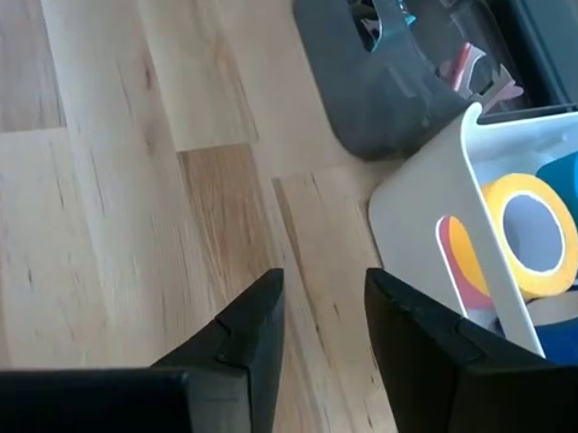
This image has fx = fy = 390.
Q: Should the operator aim the camera further right or left to push the yellow roll @ x=528, y=235 out of the frame sooner?
A: Left.
Q: Relative to the yellow roll @ x=528, y=235, is a leftward gripper move in the camera view a move away from or toward it?
A: Away from.
